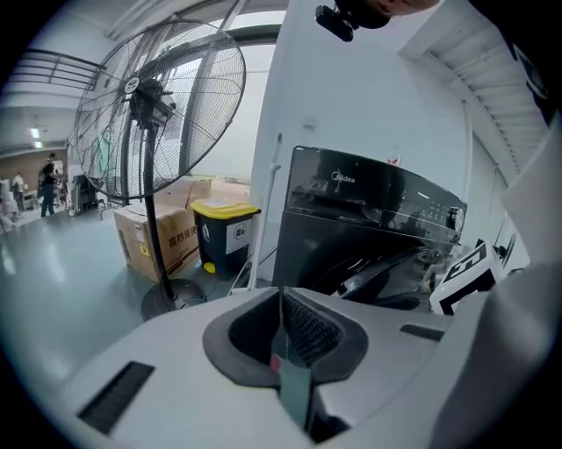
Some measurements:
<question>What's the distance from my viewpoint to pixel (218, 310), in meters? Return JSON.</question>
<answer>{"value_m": 0.067}</answer>
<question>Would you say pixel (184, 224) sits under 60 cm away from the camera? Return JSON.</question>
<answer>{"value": false}</answer>
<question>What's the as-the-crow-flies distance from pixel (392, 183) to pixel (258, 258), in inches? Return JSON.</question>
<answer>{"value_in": 23.5}</answer>
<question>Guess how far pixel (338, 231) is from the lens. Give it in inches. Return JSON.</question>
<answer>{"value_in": 10.4}</answer>
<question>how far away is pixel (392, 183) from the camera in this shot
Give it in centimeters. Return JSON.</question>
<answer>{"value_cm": 21.8}</answer>
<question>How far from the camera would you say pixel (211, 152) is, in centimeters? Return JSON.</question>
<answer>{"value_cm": 131.3}</answer>
